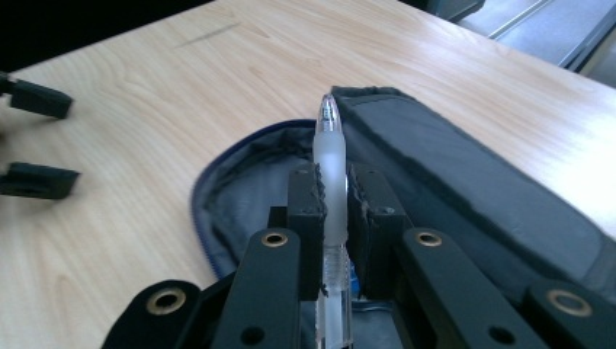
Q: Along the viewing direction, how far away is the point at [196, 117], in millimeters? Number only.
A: 287
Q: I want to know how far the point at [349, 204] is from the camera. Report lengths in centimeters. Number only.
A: 9.4
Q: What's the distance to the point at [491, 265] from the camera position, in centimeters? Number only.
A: 17.3
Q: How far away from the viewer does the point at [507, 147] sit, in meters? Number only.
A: 0.267
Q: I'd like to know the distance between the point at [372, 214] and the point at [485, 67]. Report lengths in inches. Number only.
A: 13.3
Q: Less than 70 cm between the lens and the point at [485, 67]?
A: Yep
